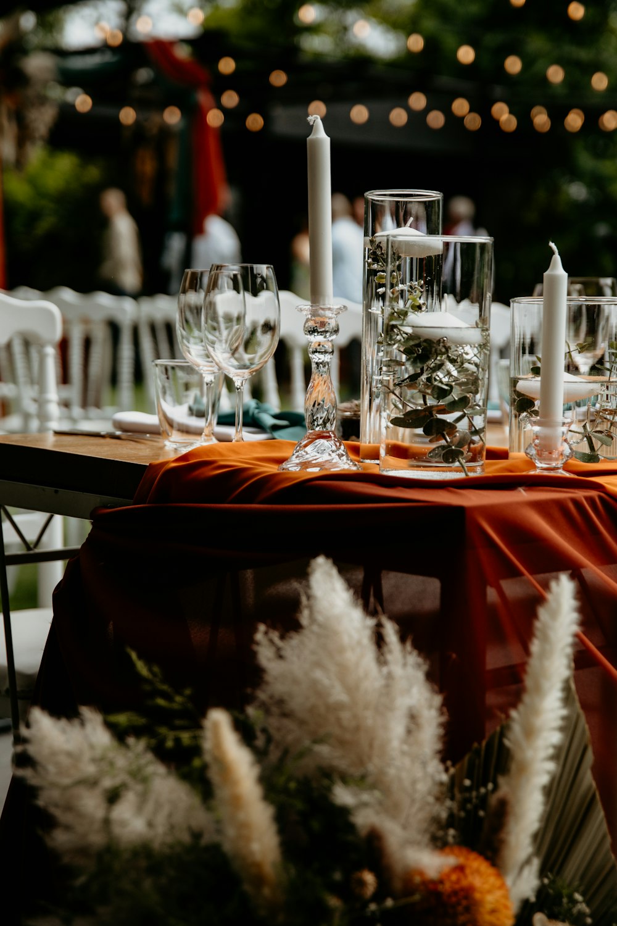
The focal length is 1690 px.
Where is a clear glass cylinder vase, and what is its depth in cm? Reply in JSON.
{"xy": [372, 297], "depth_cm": 184.5}
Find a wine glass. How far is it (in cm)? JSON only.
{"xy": [242, 323], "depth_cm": 186.0}
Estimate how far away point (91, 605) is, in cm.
176.1
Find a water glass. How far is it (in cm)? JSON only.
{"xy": [179, 403], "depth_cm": 206.2}
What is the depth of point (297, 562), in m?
1.63
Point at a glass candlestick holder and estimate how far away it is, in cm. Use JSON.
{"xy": [319, 399], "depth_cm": 181.4}
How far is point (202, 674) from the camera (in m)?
1.67
